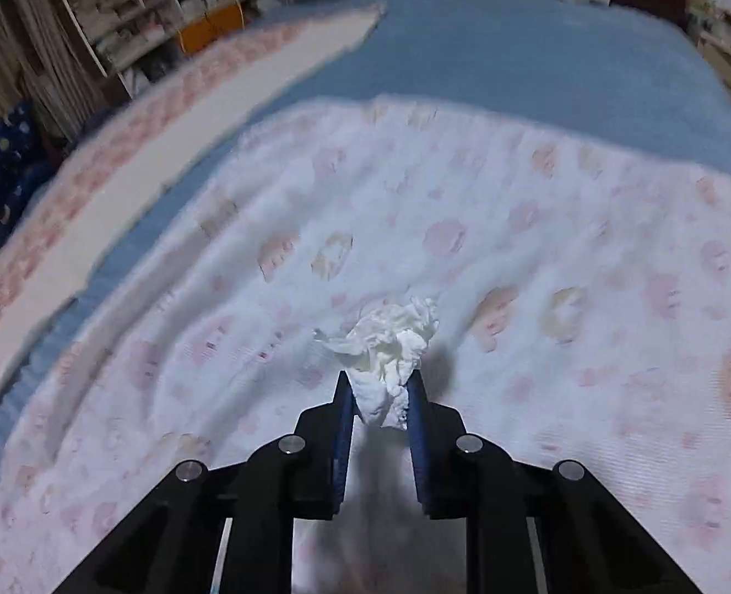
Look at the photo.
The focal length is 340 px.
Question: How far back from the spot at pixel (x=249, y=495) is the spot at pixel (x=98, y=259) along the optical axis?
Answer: around 23.7 cm

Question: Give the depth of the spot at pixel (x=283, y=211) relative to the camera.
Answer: around 21.1 cm

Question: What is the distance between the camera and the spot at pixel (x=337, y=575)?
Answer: around 10.4 cm

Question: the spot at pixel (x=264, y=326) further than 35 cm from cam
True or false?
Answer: false

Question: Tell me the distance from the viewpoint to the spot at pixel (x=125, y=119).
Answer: around 73.6 cm

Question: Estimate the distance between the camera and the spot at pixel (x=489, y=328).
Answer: around 15.2 cm

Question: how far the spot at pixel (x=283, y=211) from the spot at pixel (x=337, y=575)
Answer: around 20.4 cm

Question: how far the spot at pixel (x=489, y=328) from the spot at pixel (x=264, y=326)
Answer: around 11.7 cm

